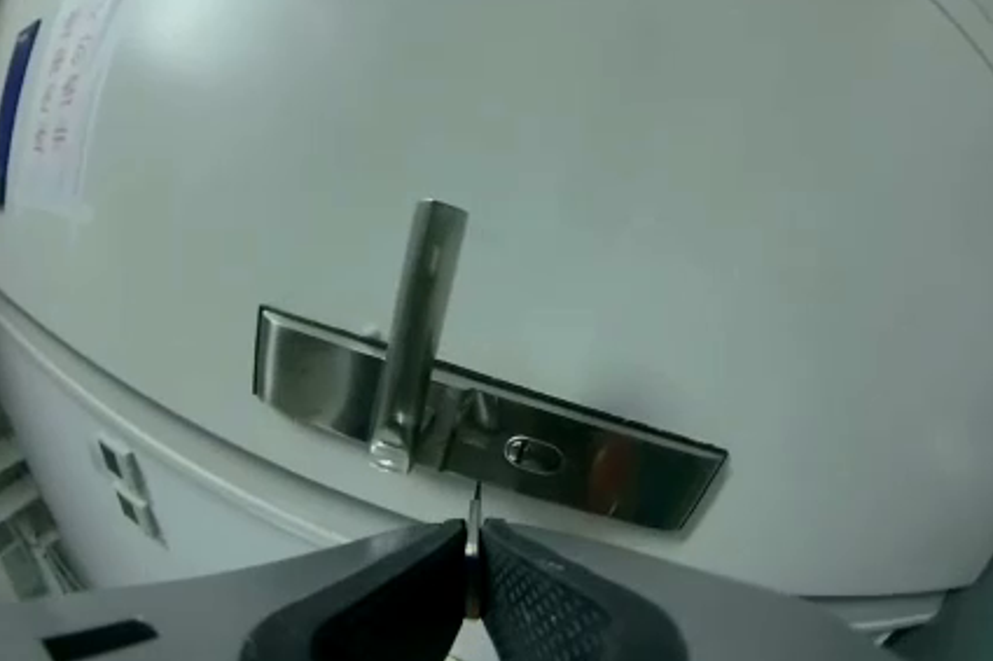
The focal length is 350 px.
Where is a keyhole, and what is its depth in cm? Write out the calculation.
Location: (531, 451)
Endpoints: (503, 448), (562, 463)
Size in pixels = √((562 - 503)² + (463 - 448)²) = 61 px
Real size ≈ 3.9 cm
Distance = focal length · real size / size in pixels = 350 · 3.9 / 61 = 22.4 cm
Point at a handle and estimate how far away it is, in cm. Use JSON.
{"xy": [419, 316], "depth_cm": 14.3}
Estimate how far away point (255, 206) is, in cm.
20.6
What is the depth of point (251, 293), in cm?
22.3
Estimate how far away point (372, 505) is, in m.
0.282
